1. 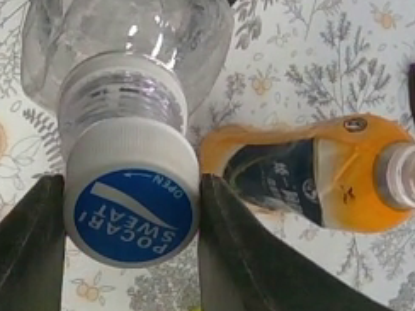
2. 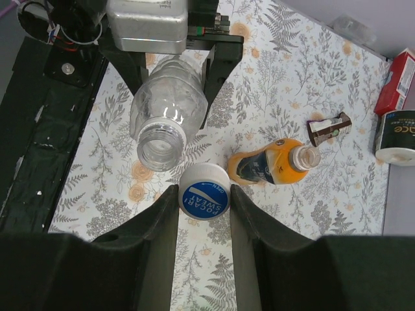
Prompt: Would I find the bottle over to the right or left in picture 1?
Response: left

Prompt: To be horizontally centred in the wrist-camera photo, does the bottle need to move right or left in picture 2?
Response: left

